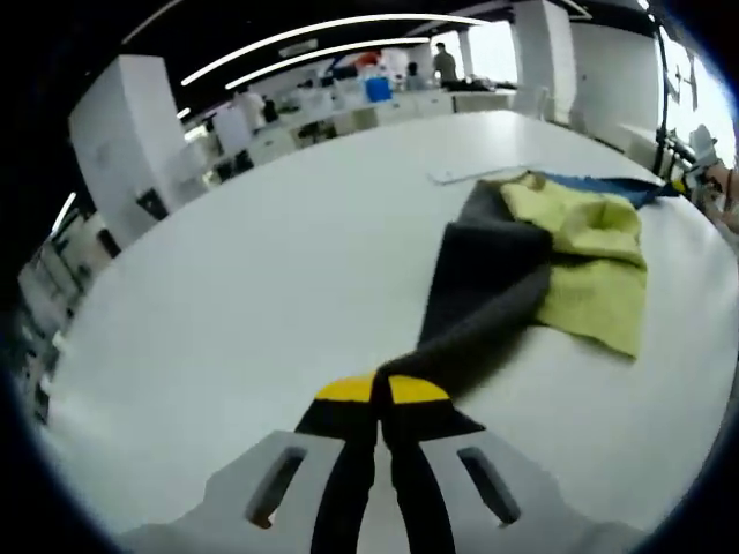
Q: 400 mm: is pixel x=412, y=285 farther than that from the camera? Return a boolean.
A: False
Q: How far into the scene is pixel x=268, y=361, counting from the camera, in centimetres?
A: ~20.2 cm
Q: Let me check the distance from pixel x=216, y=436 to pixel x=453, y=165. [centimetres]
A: ~54.2 cm
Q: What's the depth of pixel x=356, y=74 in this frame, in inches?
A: ~173.2 in
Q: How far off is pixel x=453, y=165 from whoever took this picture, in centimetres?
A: ~43.3 cm
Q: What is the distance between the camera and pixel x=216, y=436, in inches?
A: ~5.8 in
